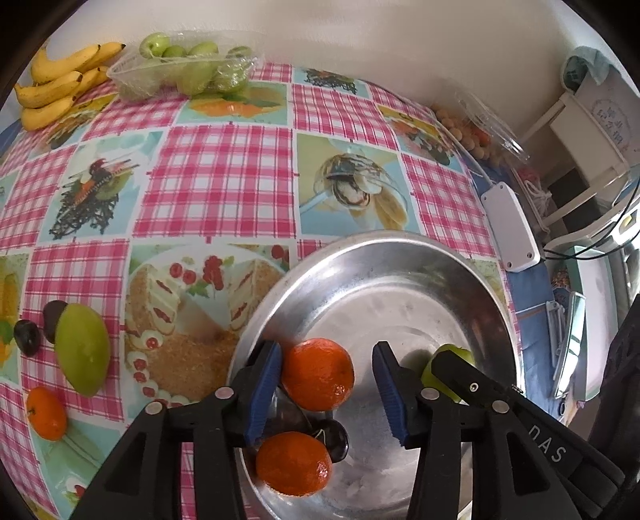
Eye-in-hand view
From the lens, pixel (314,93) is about 254 mm away.
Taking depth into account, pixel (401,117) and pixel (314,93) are 138 mm apart.
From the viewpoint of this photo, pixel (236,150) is 183 mm away.
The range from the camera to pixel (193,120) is 180 mm.
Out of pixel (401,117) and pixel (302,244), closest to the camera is pixel (302,244).
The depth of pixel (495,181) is 334 mm.
